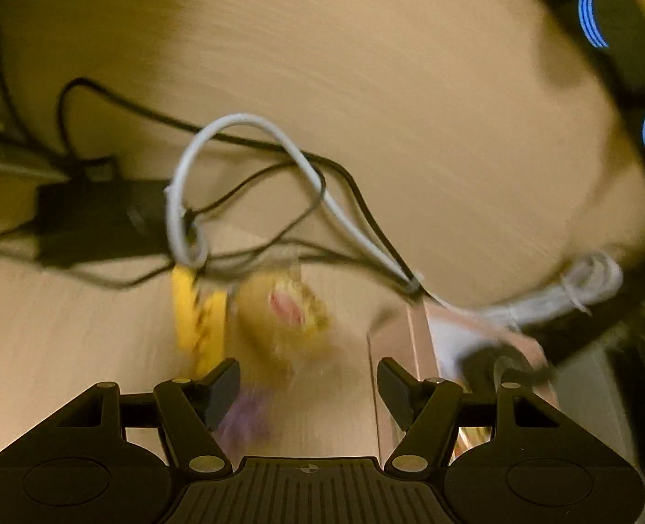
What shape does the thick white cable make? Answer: It curves into a rounded loop.
How far away from the viewer does the spot at pixel (412, 93) sit in inches? Answer: 8.4
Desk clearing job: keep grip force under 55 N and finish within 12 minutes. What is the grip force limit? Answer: The grip force must stay under 55 N.
Estimate how far from the lens the black power brick @ (95, 220) is. (Unit: inches) Answer: 7.5
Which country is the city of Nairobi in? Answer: Kenya
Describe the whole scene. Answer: Black and white cables lie tangled across a light wood-grain surface, with a dark box on the left and a pink box on the right. Blurry yellow and purple items sit near the middle, and a dark object with blue lights is in the top right corner. Two black gripper jaws reach in from the bottom edge.
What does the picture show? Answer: A black gripper is over a light wooden surface with tangled cables, a black box, a pink box and some small yellow items.
